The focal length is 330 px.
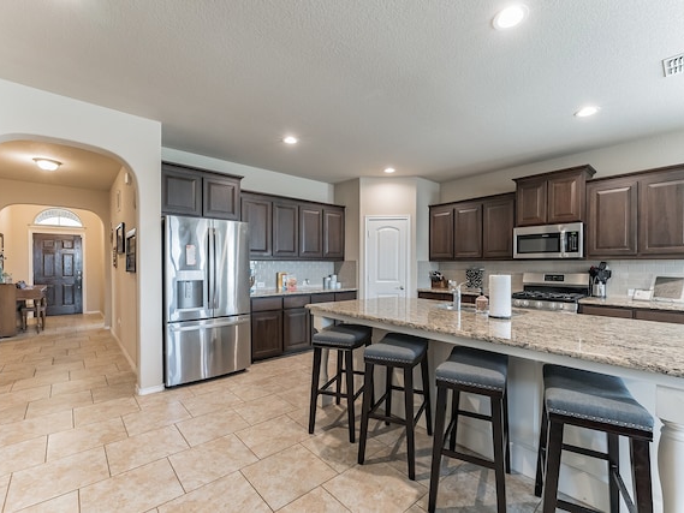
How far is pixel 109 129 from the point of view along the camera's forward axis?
2.98 m

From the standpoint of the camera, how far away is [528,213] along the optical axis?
4.22 metres

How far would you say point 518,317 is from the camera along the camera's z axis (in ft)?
7.26

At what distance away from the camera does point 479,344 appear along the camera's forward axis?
1.78m

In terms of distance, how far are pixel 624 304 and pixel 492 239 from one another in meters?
1.70

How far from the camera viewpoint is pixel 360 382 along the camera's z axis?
3.02 meters

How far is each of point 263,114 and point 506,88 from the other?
208cm

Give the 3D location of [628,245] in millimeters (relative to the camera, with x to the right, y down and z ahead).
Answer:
(3049, -114, 3542)

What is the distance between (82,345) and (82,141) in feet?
12.1

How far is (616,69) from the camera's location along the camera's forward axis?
2.31 metres

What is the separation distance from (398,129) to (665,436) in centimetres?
302

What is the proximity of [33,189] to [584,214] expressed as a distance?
8.39 metres

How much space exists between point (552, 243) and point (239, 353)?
3.94 m

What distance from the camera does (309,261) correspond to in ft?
17.7

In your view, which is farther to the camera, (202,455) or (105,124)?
(105,124)

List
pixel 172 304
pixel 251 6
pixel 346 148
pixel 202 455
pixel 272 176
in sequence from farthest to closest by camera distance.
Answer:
pixel 272 176 > pixel 346 148 > pixel 172 304 > pixel 202 455 > pixel 251 6

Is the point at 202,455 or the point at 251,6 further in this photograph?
the point at 202,455

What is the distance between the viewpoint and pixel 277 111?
3.02m

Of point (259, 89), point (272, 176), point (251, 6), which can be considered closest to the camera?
point (251, 6)

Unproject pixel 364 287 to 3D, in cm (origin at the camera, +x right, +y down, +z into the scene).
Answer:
(37, 51, 536)

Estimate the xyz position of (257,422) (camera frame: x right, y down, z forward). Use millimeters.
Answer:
(-681, 1343, 2674)

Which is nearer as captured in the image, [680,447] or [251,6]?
[680,447]

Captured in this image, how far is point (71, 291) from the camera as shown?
817cm
